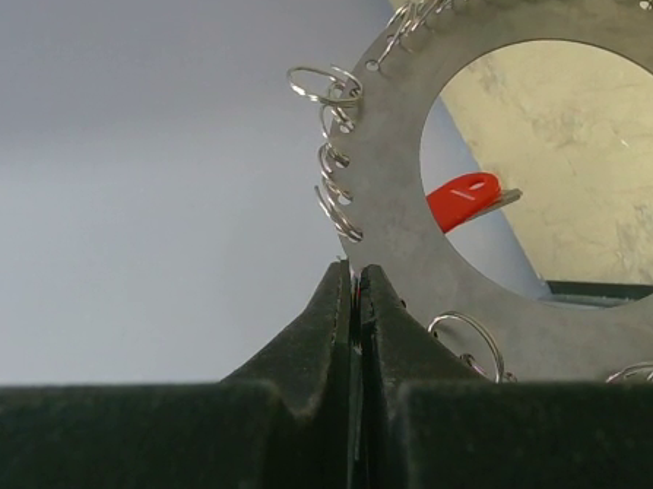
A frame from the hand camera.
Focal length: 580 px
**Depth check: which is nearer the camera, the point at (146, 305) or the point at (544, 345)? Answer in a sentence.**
Depth-wise, of the point at (146, 305) and the point at (544, 345), the nearer is the point at (544, 345).

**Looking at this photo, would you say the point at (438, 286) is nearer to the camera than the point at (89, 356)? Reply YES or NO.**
YES

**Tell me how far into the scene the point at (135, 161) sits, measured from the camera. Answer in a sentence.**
The distance between the lens and the point at (135, 161) is 730 mm.

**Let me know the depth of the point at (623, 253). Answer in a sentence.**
In this image, the depth of the point at (623, 253) is roughly 556 mm.

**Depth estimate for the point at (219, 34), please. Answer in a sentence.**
The distance from the camera to the point at (219, 34) is 749 mm.

